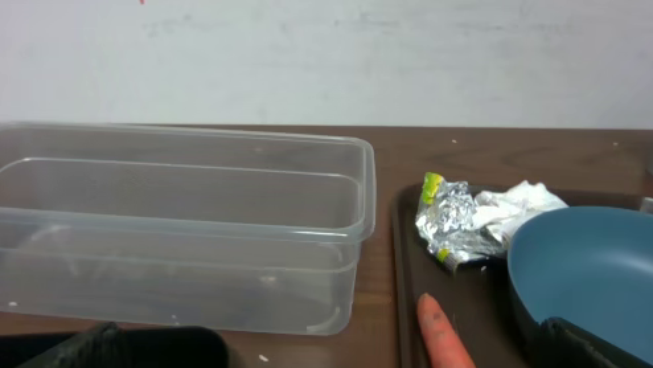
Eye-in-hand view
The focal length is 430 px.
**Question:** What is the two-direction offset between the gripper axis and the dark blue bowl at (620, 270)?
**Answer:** right 239 mm and down 141 mm

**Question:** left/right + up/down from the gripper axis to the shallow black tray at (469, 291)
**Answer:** right 110 mm and down 149 mm

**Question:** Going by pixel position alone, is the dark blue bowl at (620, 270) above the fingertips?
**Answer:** yes

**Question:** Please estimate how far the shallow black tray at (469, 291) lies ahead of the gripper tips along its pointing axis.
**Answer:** 200 mm

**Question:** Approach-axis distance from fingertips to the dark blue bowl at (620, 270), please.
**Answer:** 217 mm

